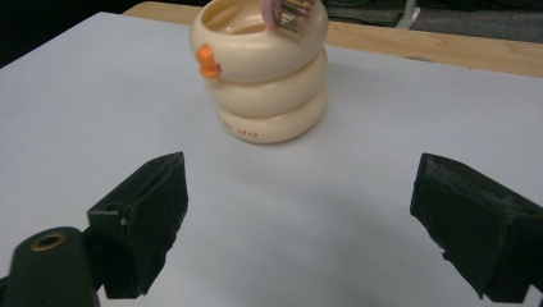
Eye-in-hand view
**Guess how far the cup at x=267, y=82 is from the lens. Reply in plain English.**
About 0.191m.

**Is the spot at pixel x=343, y=96 less than 0.5m away from where the picture was taken?**
yep

**distance camera the spot at pixel x=304, y=70
Reply in plain English.**
The depth is 0.197m.

**camera to the spot at pixel x=220, y=70 distance pls
Reply in plain English.**
Maybe 0.183m.

**If I'm looking through this camera, how far away is the spot at pixel x=263, y=138? Reply in plain English.**
Roughly 0.228m.

**Compute the depth of the spot at pixel x=383, y=73 in camera coordinates. Reply in plain English.**
I'd say 0.284m.

**Camera-to-spot at pixel x=295, y=110 range? Reply in plain English.**
0.217m.

